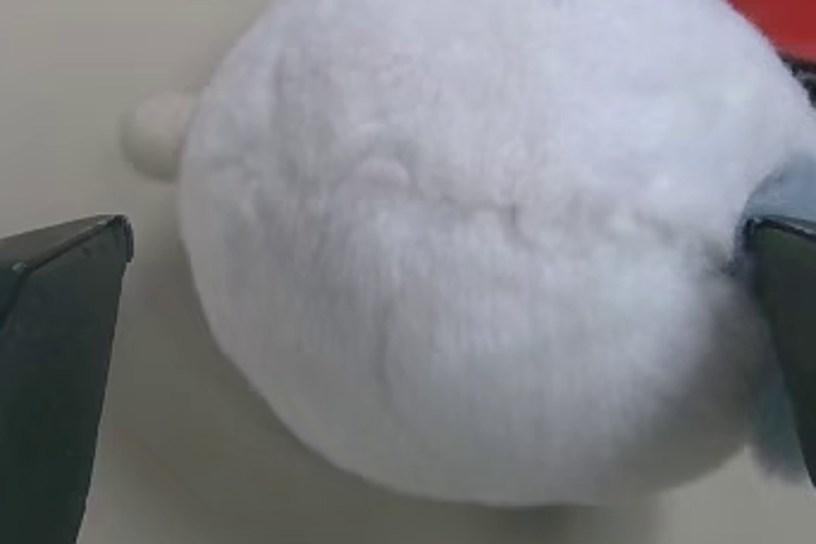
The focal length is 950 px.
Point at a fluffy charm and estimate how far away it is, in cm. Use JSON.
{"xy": [483, 161], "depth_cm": 9.0}
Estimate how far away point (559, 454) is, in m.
0.093
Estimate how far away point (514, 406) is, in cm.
9.1
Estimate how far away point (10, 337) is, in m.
0.070
